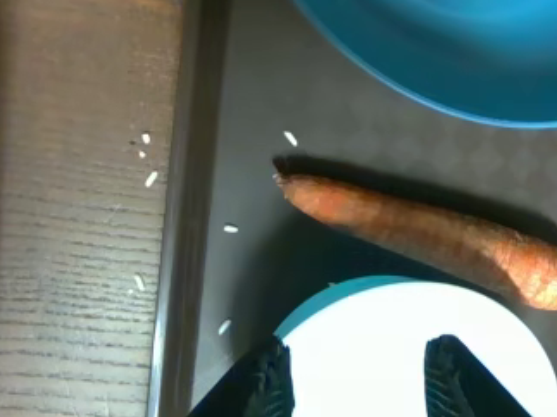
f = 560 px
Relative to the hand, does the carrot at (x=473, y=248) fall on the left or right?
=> right
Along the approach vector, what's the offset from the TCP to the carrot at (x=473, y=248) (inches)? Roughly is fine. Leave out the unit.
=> 4
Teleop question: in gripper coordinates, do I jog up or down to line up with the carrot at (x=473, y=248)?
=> down
